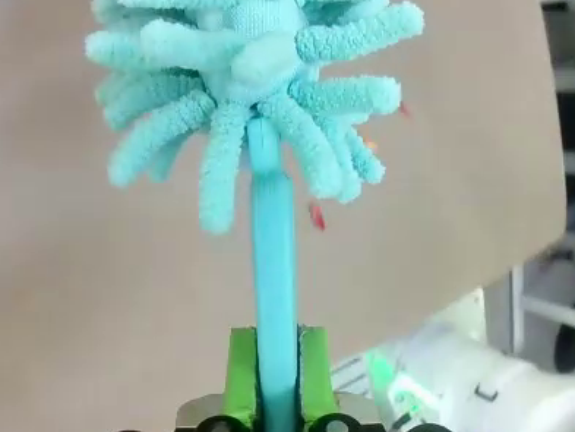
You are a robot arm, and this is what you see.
<question>Identify the one closer to the camera: the teal handle located at x=269, y=248 or the point at x=470, y=230.</question>
<answer>the teal handle located at x=269, y=248</answer>
<question>Tell me which of the point at x=457, y=322 and the point at x=65, y=199 sits nearer to the lens.</question>
<answer>the point at x=65, y=199</answer>
<question>how far away is the point at x=141, y=407 from the camera in this shot</question>
<answer>about 42.5 centimetres</answer>
<question>What's the camera depth reading for the point at x=78, y=153?</question>
<answer>about 37.5 centimetres</answer>
<question>Give me the range from the camera to the point at x=360, y=232.</question>
<answer>about 50.7 centimetres</answer>
<question>Estimate depth: the point at x=66, y=240.</question>
<answer>about 38.0 centimetres</answer>
